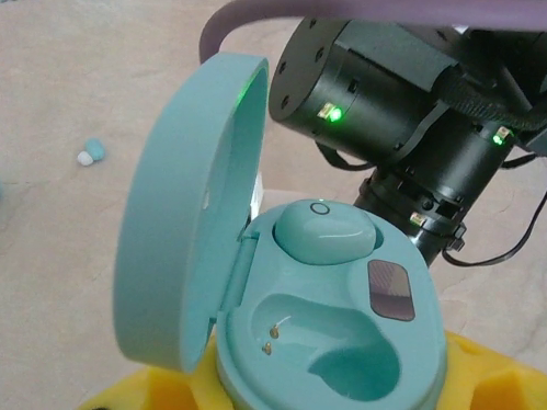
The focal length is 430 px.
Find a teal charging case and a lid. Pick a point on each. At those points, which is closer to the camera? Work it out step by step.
Teal charging case: pixel (317, 296), depth ≈ 7.8 cm
Lid: pixel (185, 217), depth ≈ 5.3 cm
Compare the depths: 5.3 < 7.8
Answer: lid
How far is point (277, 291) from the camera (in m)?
0.077
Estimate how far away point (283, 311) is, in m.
0.076
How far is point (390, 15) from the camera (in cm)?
11.9
